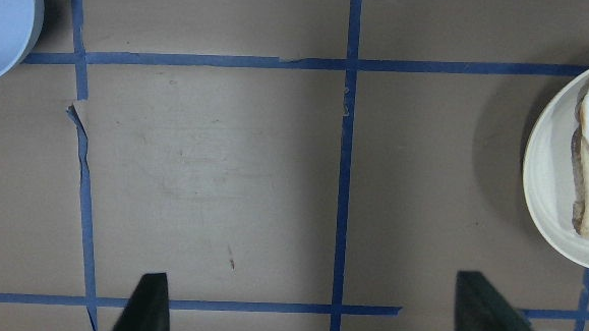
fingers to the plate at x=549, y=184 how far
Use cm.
approx. 36.8 cm

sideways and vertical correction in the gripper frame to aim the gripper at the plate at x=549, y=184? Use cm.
right by 24.2 cm and down by 3.8 cm

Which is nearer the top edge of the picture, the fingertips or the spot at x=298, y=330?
the fingertips

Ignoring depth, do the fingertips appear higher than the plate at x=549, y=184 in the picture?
no

